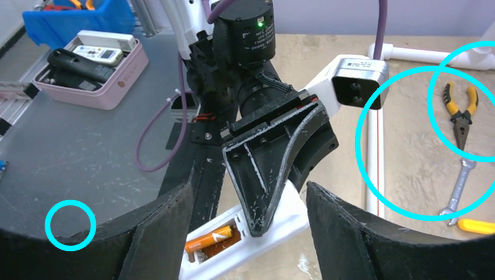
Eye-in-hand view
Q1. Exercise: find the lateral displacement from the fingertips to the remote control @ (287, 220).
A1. Maybe 3.0 centimeters to the right.

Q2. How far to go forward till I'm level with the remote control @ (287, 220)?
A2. Roughly 1.2 centimeters ahead of the tips.

